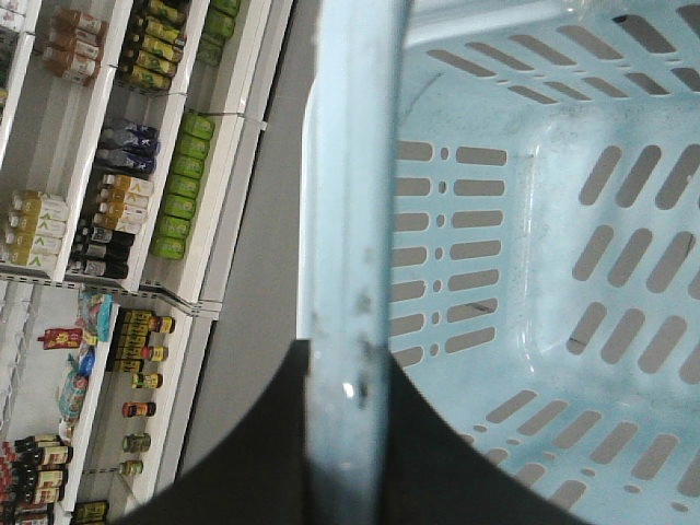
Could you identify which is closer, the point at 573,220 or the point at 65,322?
the point at 573,220

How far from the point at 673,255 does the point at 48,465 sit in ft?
8.604

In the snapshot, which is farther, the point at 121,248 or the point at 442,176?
the point at 121,248

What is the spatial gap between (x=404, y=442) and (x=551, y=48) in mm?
177

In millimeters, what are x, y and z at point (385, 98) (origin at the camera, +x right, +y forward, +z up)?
(7, 80, 21)

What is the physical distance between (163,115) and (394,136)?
8.408ft

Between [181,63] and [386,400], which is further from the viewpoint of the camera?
[181,63]

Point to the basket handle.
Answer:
(357,197)

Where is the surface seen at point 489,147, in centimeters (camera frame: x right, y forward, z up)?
(8.2, 29.5, 5.0)

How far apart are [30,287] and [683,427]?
8.573 feet

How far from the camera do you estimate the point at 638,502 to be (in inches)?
8.66

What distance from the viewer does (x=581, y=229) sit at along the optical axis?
29.6 cm

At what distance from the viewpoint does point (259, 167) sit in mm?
2535

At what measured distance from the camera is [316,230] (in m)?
0.092

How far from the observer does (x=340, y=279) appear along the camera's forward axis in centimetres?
8.8

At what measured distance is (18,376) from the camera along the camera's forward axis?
2.414m

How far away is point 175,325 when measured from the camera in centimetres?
254.2

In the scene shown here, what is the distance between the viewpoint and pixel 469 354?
0.307 meters
